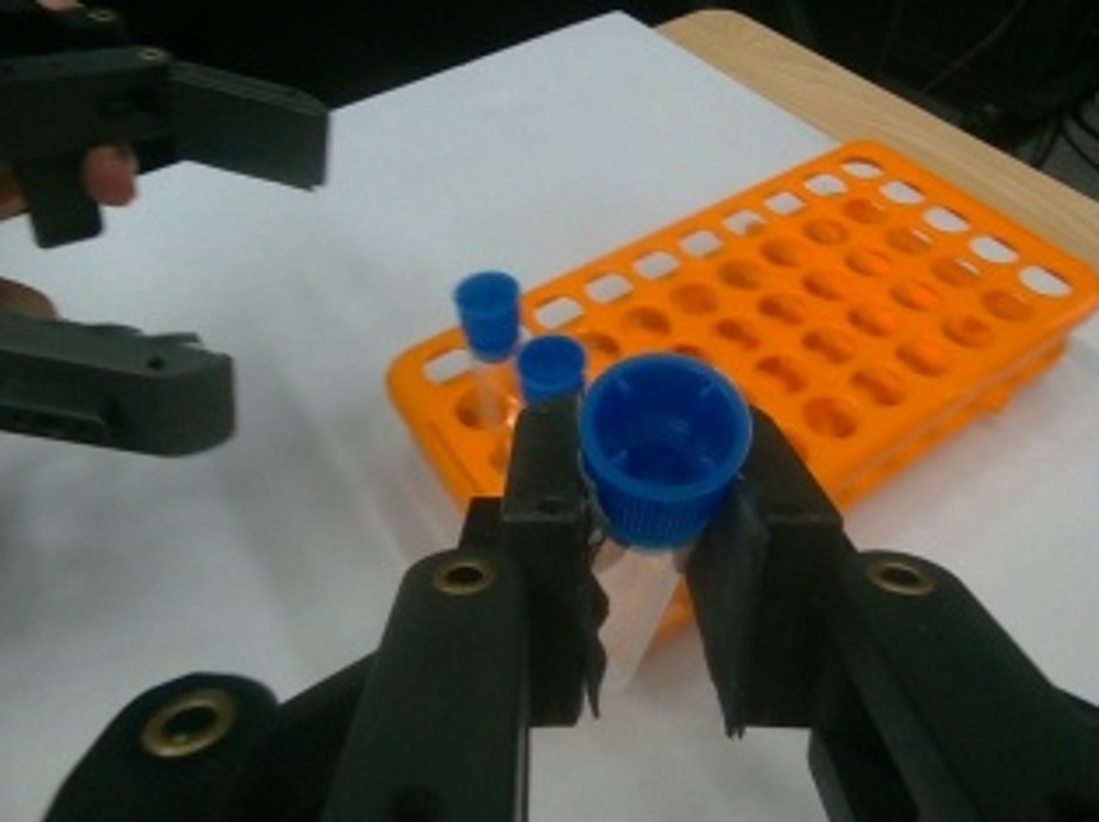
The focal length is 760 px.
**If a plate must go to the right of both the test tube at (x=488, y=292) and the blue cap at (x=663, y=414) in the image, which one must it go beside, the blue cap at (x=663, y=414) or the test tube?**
the blue cap

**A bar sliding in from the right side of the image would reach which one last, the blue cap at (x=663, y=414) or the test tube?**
the test tube

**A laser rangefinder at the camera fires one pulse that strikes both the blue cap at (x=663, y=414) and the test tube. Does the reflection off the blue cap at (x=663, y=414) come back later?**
no

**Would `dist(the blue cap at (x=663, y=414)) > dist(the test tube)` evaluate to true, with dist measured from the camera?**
no

